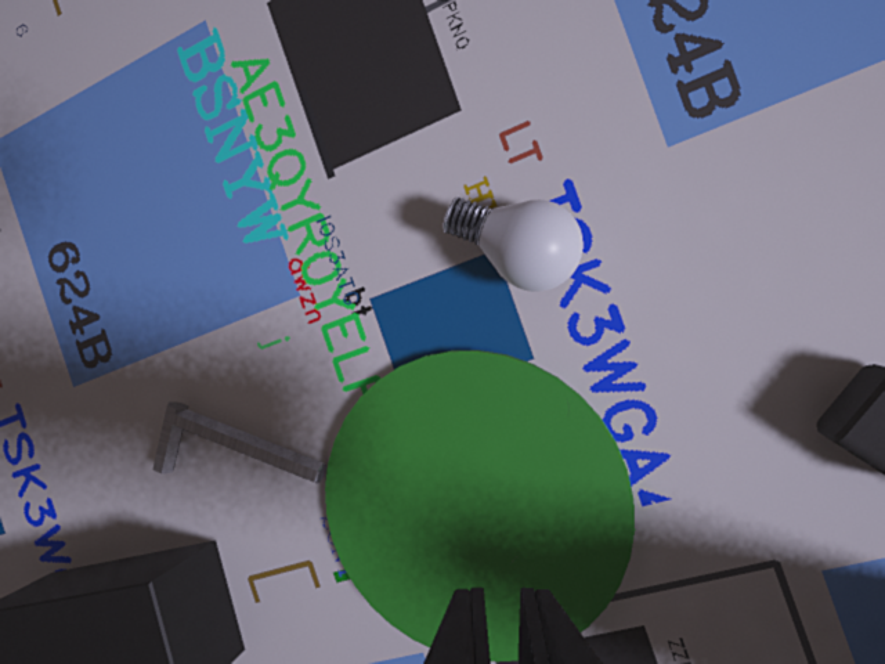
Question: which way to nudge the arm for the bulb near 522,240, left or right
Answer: Right, no doubt.

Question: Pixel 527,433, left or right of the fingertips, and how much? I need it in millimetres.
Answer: About 16mm to the right.

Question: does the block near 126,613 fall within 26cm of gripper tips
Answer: Yep.

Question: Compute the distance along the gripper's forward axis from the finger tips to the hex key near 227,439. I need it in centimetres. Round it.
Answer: Something like 11cm.

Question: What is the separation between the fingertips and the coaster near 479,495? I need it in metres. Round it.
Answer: 0.09m in a straight line.

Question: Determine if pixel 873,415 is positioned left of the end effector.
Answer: Nope.

